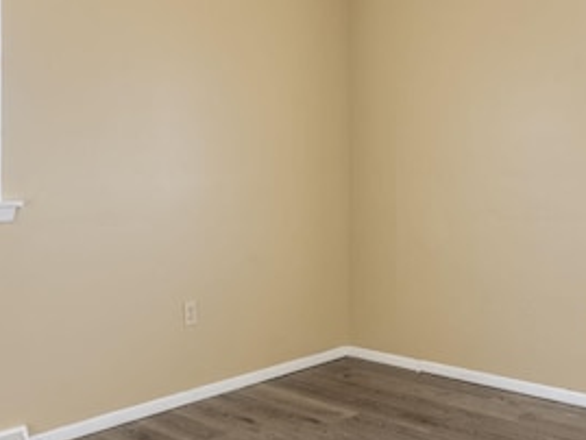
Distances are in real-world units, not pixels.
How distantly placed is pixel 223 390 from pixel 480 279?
1486 mm

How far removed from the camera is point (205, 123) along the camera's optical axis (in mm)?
3458

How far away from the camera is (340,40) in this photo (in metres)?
4.16

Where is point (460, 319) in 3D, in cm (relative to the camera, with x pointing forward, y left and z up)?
(368, -95, -55)

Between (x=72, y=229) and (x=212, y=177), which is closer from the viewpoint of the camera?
(x=72, y=229)

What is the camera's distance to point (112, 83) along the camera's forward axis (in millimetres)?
3066

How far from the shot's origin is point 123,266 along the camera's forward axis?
3164mm

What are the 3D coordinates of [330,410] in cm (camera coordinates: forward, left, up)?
(326, -19, -91)

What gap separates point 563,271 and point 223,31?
213cm

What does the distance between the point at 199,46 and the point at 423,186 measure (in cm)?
147

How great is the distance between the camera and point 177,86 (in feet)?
10.9

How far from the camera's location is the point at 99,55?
3.01 meters

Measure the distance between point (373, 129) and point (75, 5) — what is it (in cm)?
189

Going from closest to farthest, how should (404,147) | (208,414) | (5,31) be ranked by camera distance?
(5,31) < (208,414) < (404,147)

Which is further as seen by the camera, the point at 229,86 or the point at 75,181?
the point at 229,86

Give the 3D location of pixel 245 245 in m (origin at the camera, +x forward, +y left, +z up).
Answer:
(3.69, 0.25, -0.13)

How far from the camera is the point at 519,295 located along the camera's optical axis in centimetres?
341

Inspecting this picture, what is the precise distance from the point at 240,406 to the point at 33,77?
1780 mm

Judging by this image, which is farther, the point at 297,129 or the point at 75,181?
the point at 297,129

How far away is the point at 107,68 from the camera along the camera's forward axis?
304 cm

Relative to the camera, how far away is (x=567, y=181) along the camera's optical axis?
3188 millimetres

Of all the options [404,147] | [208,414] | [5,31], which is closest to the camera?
[5,31]

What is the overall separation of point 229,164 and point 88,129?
82cm
